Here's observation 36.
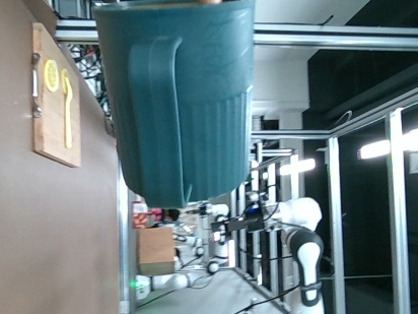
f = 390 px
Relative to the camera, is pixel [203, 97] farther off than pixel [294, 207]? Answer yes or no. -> no
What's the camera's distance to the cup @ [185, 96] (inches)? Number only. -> 7.4
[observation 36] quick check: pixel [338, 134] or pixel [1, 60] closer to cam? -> pixel [1, 60]
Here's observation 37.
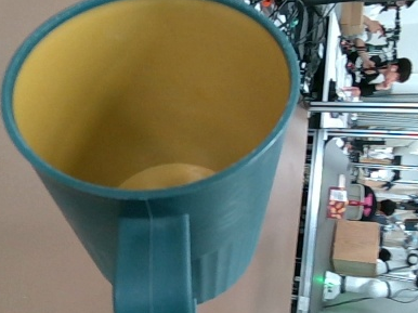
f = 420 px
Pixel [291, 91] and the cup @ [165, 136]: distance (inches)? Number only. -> 2.9
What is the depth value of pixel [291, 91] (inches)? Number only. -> 4.5
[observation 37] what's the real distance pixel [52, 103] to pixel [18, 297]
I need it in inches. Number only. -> 14.5
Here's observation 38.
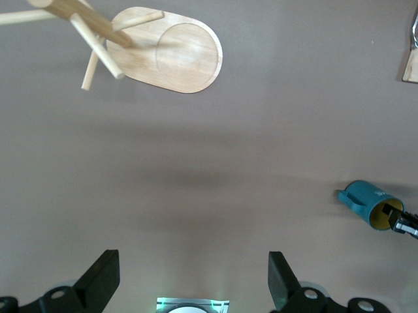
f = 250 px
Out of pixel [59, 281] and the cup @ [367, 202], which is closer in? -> cup @ [367, 202]
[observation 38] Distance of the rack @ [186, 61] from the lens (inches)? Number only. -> 19.3
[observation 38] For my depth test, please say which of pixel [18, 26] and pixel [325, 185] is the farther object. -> pixel [325, 185]
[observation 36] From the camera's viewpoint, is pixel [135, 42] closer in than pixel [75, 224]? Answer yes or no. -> yes
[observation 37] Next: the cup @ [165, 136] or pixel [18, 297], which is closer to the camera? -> cup @ [165, 136]
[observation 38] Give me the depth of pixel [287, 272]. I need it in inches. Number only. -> 4.8
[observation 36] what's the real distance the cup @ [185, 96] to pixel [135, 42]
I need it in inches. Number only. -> 1.3
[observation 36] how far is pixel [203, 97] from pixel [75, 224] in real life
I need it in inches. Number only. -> 36.4
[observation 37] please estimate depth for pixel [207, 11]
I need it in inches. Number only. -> 5.5
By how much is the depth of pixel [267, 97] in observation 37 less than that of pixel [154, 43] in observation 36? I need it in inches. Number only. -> 1.4
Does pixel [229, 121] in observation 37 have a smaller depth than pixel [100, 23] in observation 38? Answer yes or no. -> yes
